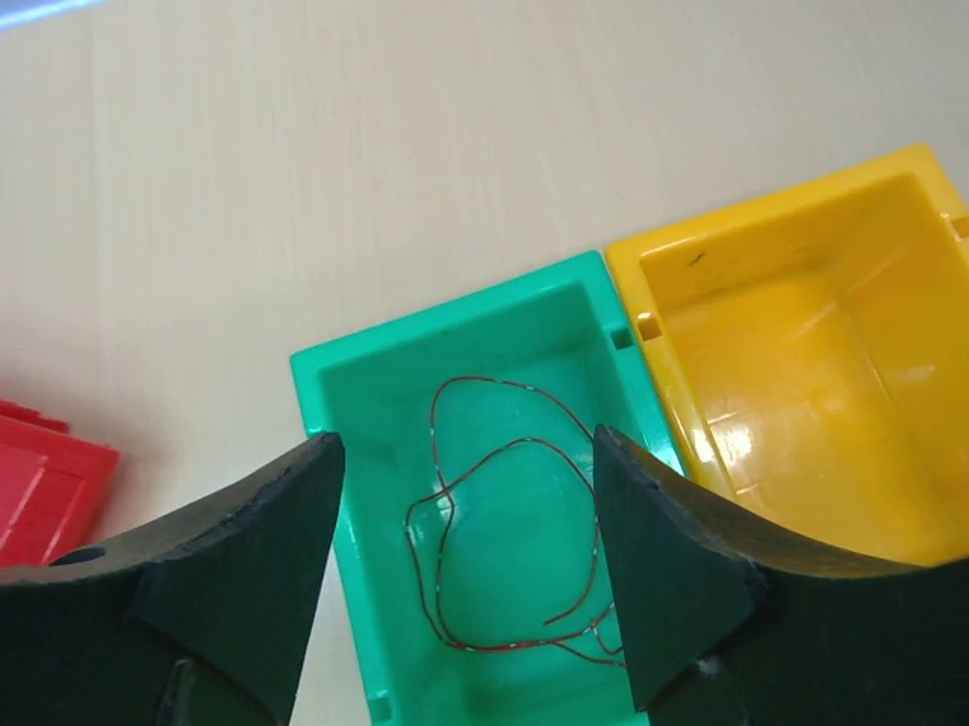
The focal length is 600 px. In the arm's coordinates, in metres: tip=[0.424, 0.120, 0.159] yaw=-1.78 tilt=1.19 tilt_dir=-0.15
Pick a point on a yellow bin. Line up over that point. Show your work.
Yellow bin: at (788, 363)
Going straight down, the gripper lands at: (519, 496)
Gap right in the image ≈ 0.123 m
Gap up in the image ≈ 0.056 m
Image right, in the arm's axes = (cos(yaw), sin(yaw)) = (cos(-1.78), sin(-1.78)) = (-0.208, -0.978)
Image up, in the arm's axes = (-sin(yaw), cos(yaw)) = (0.978, -0.208)
Move = gap right × image right + gap up × image up = 0.123 × (-0.208, -0.978) + 0.056 × (0.978, -0.208) = (0.029, -0.132) m
Target = tip + move = (0.424, 0.120) + (0.029, -0.132) = (0.453, -0.012) m
Length of the move = √(0.029² + (-0.132)²) = 0.135 m
Lined up already (within 0.02 m)? 0.135 ≥ 0.02, so no
